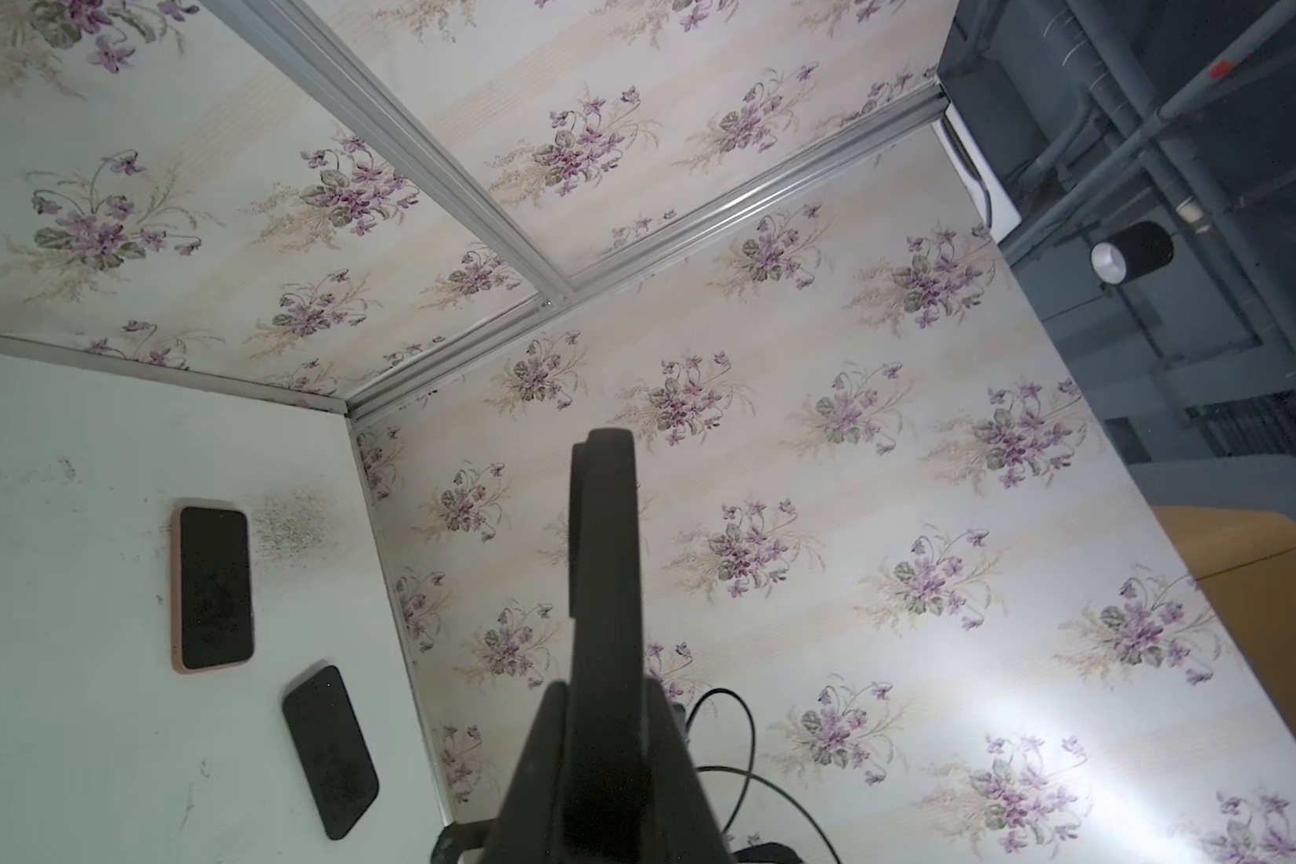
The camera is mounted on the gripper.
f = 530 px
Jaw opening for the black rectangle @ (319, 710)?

2.7 inches

